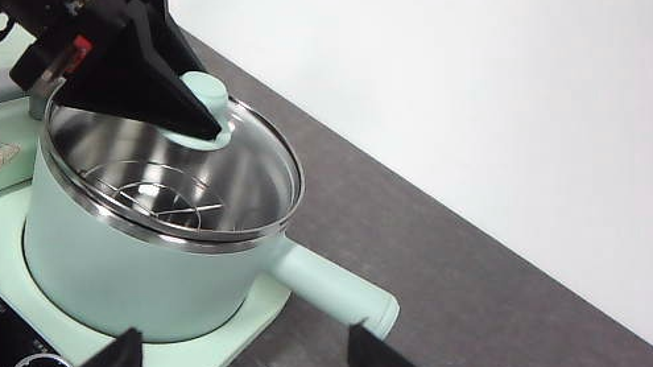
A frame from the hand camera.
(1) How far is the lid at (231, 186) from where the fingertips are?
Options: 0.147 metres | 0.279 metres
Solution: 0.279 metres
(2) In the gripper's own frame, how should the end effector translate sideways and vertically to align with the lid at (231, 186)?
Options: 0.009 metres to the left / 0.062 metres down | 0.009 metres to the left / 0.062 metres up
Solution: 0.009 metres to the left / 0.062 metres down
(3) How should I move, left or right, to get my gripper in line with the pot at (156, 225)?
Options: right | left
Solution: left
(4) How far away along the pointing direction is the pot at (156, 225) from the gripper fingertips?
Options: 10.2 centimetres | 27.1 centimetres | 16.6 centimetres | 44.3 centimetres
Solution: 16.6 centimetres
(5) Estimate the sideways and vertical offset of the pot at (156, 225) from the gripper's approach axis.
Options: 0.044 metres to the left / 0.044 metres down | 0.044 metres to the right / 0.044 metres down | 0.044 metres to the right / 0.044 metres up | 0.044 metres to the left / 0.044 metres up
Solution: 0.044 metres to the left / 0.044 metres down
